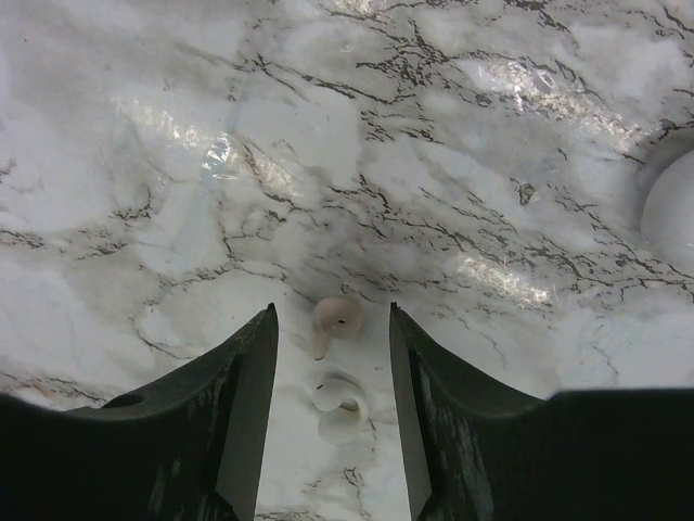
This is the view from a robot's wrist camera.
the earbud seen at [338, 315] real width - 17 millimeters
